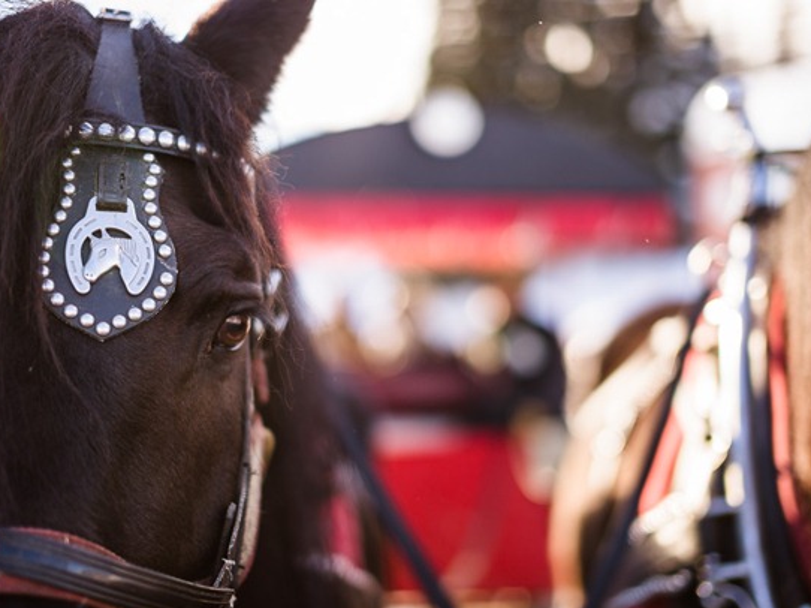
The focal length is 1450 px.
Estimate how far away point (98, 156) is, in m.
1.12
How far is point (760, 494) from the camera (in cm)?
135.1
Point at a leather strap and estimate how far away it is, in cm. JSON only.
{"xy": [115, 71], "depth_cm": 115.6}
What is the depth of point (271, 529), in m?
1.45
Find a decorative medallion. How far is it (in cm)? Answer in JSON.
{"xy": [108, 240], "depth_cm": 108.9}
